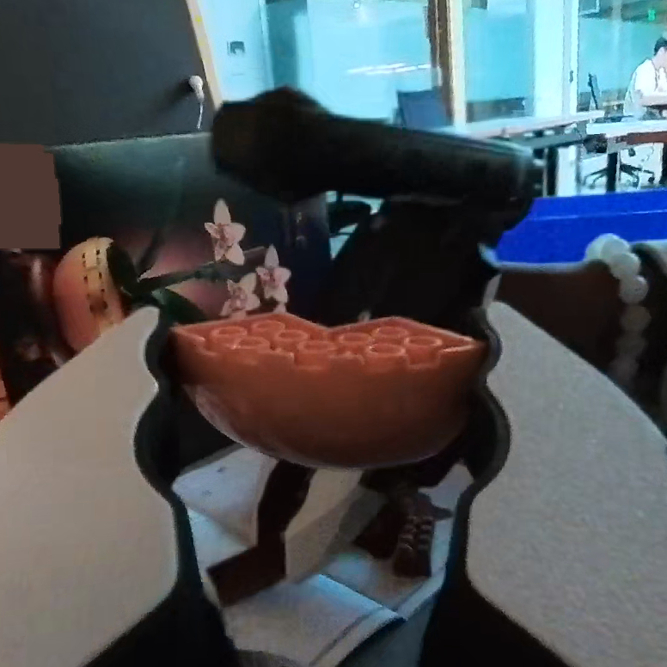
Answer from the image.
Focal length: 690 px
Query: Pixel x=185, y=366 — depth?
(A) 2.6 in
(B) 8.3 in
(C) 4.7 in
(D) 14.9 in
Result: (C)
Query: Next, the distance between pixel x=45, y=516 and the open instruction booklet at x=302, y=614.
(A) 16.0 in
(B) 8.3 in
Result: (B)
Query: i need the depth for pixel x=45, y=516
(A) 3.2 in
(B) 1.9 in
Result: (A)
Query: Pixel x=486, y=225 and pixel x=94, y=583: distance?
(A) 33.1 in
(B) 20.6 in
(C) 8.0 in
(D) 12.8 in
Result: (C)
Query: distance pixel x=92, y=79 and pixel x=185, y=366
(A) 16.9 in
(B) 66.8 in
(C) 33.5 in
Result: (A)
